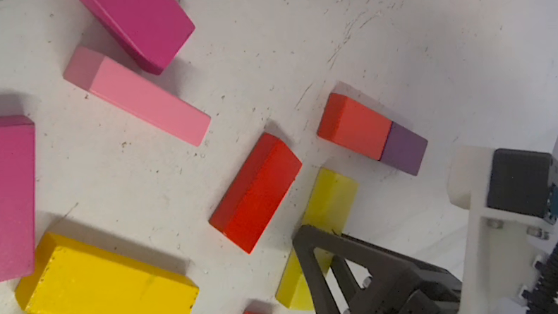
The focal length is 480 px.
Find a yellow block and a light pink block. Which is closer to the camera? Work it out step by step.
Yellow block: pixel (86, 285), depth ≈ 21.4 cm
Light pink block: pixel (96, 73), depth ≈ 18.2 cm
Comparison: 18.2 < 21.4
Answer: light pink block
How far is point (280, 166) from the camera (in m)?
0.277
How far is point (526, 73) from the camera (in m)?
0.509
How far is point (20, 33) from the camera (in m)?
0.189
